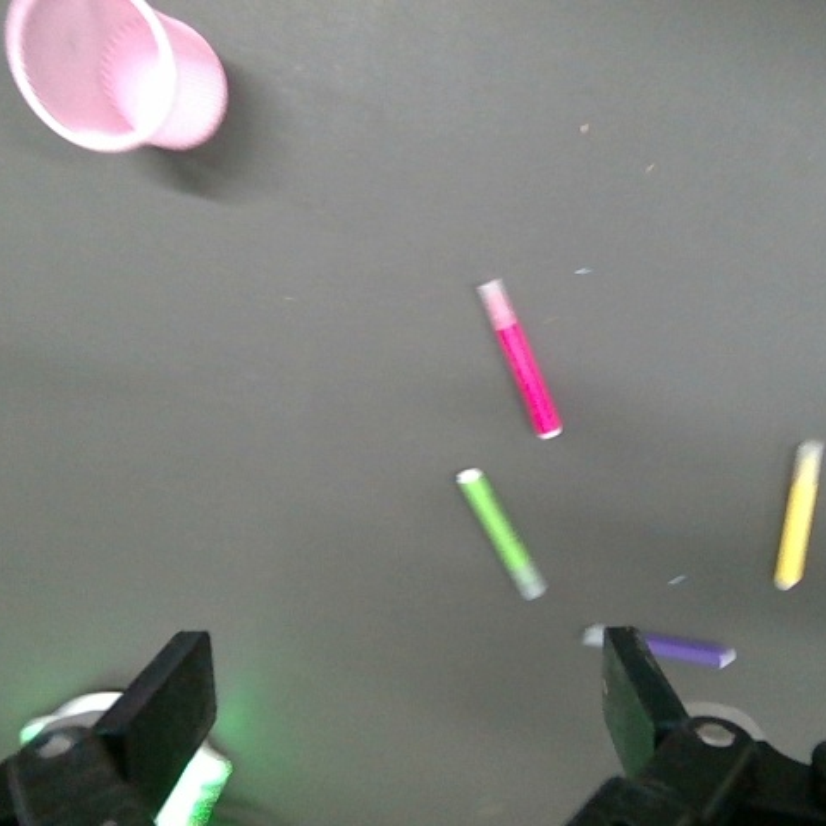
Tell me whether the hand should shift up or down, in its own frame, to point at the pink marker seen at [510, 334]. up
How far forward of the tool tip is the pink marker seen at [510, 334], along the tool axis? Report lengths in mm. 348
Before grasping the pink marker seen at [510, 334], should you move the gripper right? Yep.
